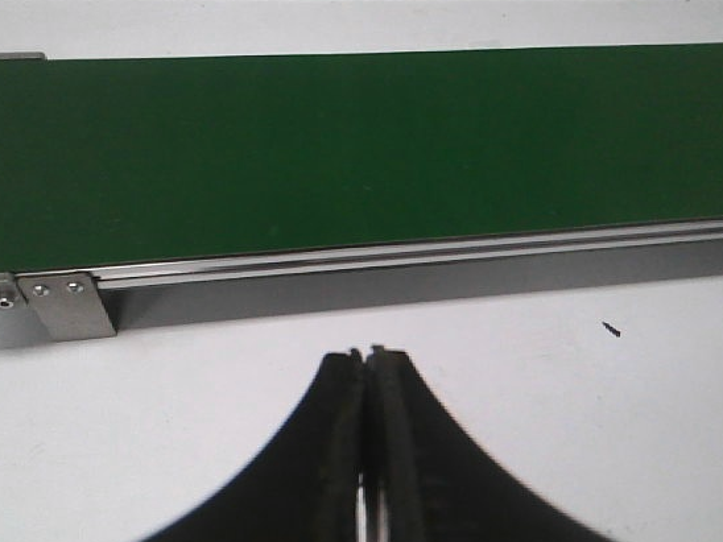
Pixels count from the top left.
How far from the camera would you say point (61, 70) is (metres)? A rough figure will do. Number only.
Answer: 0.38
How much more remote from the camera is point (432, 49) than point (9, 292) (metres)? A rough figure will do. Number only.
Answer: 0.22
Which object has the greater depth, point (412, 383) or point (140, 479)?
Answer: point (140, 479)
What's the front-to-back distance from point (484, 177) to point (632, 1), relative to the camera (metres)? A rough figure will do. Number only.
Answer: 0.22
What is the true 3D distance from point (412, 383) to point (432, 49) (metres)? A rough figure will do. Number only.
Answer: 0.48
